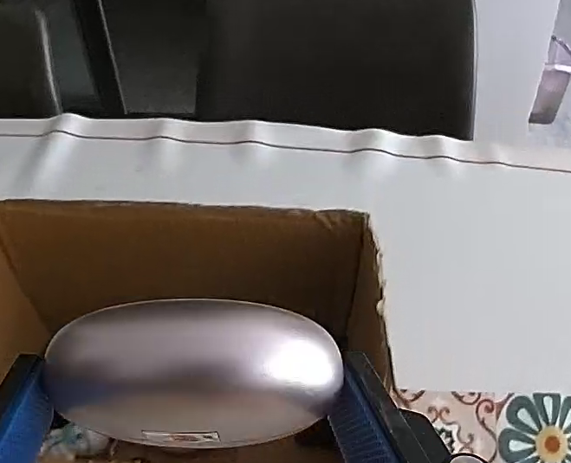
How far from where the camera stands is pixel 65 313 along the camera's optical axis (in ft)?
1.21

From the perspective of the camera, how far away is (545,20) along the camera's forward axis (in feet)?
4.20

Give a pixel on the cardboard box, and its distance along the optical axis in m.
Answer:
[182,235], 0.300 m

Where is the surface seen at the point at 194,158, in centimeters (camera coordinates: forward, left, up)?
(55.3, 9.5, 7.7)

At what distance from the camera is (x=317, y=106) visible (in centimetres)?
73.2

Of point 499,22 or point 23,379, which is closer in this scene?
point 23,379

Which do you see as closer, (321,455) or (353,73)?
(321,455)

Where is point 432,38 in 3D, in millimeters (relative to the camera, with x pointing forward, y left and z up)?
(669, -205, 255)

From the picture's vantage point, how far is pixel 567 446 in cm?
34.4

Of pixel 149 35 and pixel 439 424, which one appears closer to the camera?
pixel 439 424

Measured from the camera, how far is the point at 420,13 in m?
0.66

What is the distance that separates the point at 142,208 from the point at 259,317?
0.20 meters

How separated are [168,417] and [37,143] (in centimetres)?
56.6

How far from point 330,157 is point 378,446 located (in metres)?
0.48

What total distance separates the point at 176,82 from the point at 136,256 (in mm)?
1791

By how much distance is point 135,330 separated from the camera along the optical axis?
10.0 cm

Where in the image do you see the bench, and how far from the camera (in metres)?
(528, 254), 0.469 metres

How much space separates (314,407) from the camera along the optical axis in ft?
0.34

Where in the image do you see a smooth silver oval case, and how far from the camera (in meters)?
[191, 366], 0.097 meters

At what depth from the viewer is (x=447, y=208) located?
0.51m
